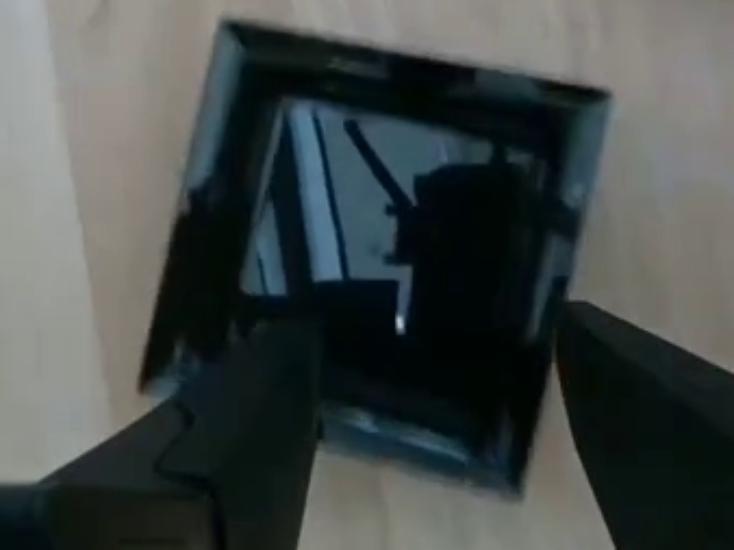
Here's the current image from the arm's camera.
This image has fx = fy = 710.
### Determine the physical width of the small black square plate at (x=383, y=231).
Something like 2.6 in.

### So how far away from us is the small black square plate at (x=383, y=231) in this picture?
Looks like 4.6 in.

